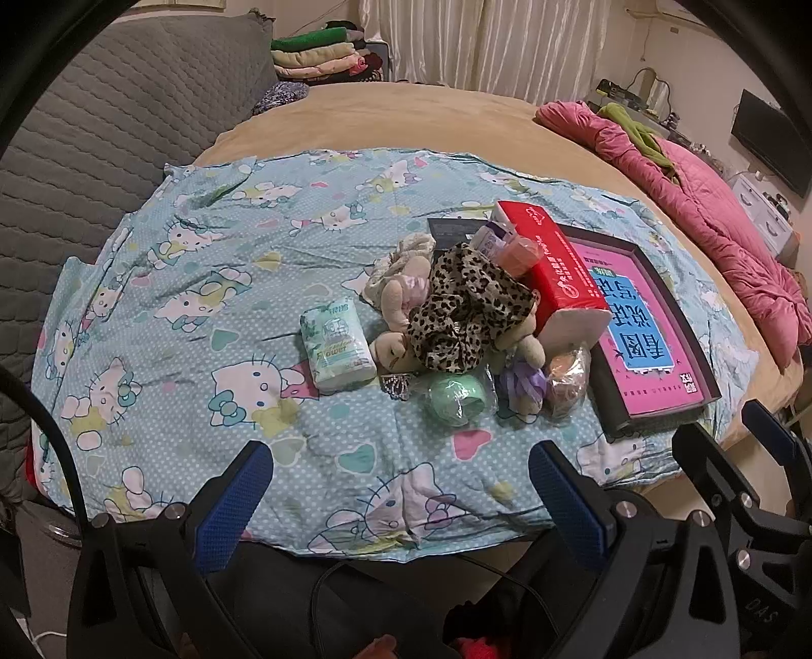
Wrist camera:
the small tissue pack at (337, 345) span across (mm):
53
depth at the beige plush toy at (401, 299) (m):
0.264
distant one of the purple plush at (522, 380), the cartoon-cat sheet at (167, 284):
cartoon-cat sheet
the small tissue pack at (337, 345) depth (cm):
26.4
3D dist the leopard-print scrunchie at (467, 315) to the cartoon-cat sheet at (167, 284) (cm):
37.5
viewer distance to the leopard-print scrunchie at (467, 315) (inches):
9.6
